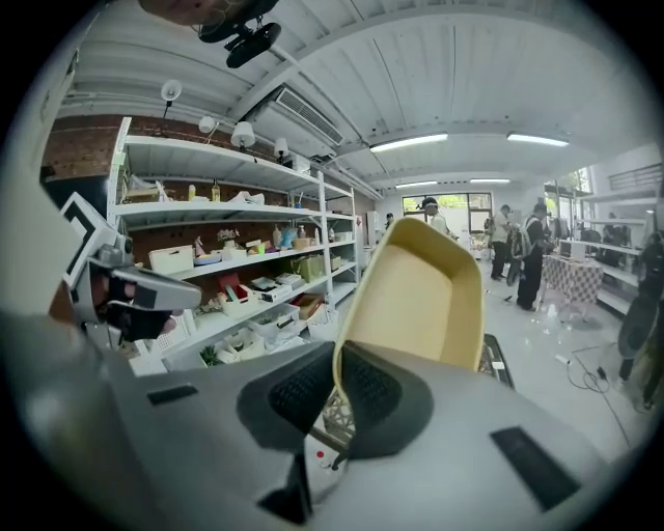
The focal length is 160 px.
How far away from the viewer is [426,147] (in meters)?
2.56

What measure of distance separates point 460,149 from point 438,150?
48.2cm

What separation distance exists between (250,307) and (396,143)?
2.78 metres

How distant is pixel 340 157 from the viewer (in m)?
2.65

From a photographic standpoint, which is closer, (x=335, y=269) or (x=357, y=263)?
(x=335, y=269)

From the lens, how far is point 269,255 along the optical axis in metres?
1.27

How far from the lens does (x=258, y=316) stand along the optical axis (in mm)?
1516

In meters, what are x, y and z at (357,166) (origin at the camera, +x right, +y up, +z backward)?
(0.507, 2.545, -3.685)

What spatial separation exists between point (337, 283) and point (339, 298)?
62.3 centimetres

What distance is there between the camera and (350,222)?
2903 millimetres

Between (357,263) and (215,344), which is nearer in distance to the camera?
(215,344)

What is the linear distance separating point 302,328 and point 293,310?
1.019 feet

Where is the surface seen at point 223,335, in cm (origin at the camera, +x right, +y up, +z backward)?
(-105.0, -66.3, -116.8)

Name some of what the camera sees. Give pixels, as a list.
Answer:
- container [420,296]

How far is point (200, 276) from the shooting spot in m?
1.24

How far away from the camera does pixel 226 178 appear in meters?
1.33

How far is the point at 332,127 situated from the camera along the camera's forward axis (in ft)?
5.82
